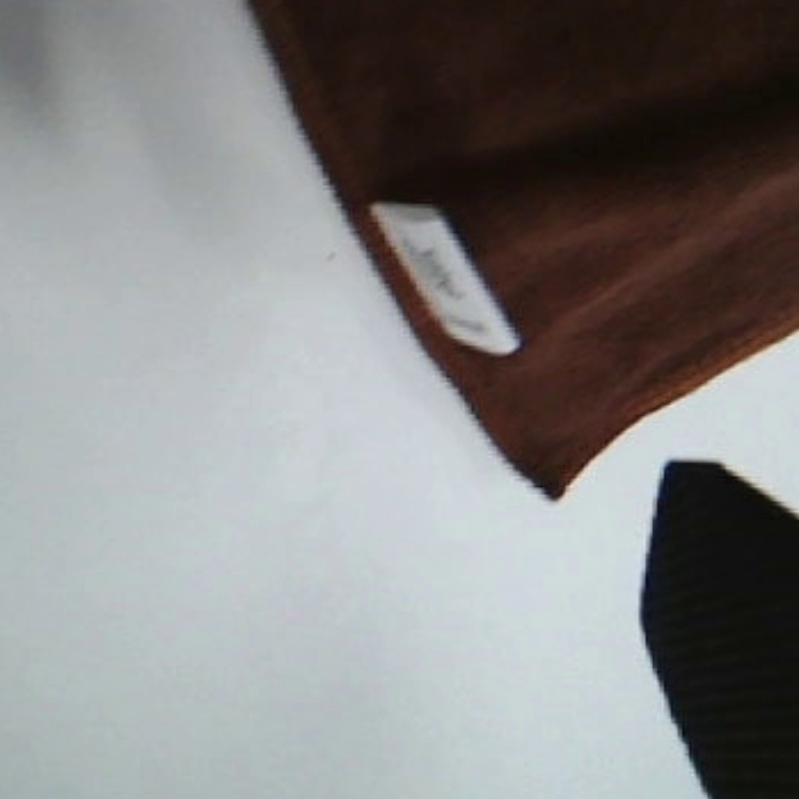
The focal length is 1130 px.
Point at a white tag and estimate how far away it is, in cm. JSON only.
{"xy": [420, 236], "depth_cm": 20.7}
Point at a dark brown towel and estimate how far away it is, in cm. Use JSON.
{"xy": [660, 14], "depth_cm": 19.6}
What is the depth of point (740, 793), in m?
0.102
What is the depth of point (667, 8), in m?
0.195
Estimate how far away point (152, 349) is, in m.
0.220
